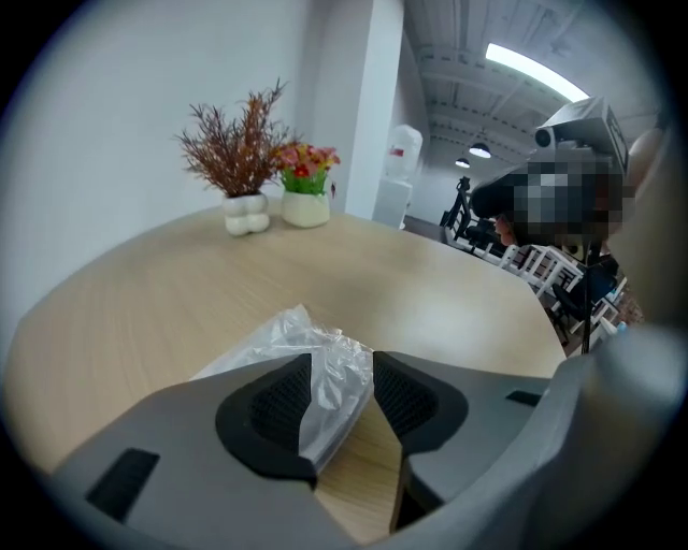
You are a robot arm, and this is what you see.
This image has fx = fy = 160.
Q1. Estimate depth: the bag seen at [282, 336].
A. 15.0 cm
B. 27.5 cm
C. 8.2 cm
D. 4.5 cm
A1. A

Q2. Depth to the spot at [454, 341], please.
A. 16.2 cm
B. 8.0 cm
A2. A

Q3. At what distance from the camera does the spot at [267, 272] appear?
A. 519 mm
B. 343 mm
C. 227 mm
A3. C

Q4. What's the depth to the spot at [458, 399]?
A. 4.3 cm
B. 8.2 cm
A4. A

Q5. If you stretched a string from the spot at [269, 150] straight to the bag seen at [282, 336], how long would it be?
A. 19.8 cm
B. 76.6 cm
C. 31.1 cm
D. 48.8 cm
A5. C

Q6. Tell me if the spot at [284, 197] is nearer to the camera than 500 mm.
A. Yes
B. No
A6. A

